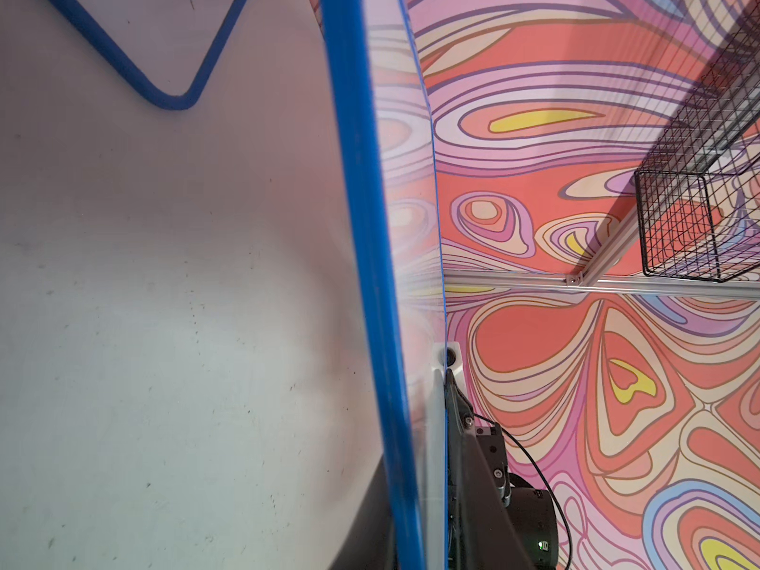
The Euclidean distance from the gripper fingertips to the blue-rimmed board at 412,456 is three centimetres.
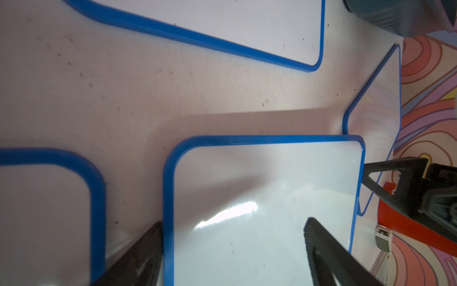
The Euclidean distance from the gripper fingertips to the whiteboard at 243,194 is three centimetres.
